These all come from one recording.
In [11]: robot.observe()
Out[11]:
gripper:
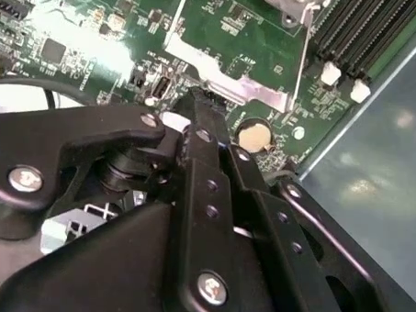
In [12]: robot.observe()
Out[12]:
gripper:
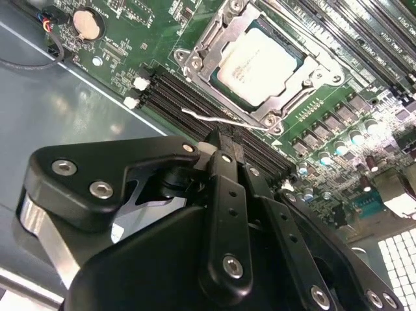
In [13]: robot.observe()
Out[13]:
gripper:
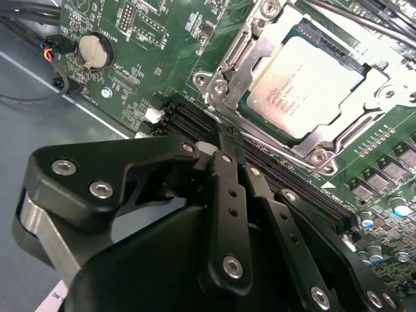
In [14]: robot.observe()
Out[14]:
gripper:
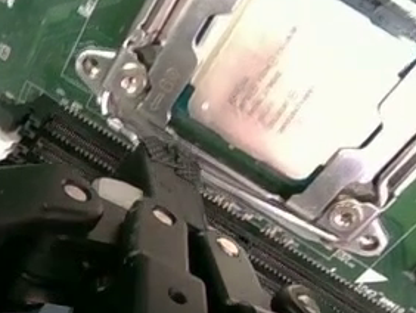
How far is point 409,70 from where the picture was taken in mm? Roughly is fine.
~148mm
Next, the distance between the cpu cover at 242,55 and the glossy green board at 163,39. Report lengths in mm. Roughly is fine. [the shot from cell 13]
~48mm
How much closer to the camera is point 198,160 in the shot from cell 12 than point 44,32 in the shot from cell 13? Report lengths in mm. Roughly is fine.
68mm
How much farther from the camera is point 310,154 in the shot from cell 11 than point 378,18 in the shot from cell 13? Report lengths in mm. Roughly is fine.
124mm
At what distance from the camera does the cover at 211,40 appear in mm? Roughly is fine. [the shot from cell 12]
~170mm
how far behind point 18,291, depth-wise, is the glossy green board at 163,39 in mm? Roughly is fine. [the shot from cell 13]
~47mm
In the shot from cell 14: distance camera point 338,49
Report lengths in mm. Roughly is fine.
~147mm
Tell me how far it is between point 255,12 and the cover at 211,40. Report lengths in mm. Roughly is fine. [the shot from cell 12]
~32mm
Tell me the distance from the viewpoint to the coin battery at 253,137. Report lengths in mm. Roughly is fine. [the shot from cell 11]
~217mm
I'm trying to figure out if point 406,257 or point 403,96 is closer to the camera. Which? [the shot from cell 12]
point 403,96
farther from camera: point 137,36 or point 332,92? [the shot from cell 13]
point 137,36
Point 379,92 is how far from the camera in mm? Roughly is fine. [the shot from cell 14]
~151mm
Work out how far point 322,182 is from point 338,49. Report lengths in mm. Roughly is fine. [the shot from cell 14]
~36mm
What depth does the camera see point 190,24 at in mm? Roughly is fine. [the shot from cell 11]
~183mm
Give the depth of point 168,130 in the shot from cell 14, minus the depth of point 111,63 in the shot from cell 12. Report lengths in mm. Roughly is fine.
-38mm
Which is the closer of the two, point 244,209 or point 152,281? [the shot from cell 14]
point 152,281
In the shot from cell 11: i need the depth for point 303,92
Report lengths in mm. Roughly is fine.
~211mm
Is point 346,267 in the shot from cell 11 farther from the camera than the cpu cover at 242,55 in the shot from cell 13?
no
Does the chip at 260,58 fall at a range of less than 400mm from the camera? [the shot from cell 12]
yes
